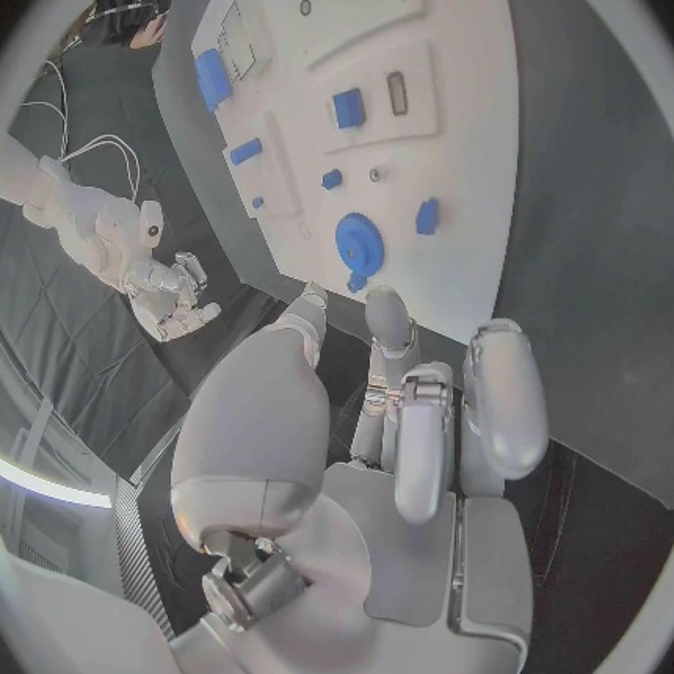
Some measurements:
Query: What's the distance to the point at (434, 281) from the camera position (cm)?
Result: 19.0
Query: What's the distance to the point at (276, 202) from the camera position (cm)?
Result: 27.0
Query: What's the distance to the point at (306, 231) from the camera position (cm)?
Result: 28.9
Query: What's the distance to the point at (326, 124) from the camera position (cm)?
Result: 15.8
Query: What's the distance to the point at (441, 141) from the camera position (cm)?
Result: 11.4
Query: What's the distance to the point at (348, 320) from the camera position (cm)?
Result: 35.7
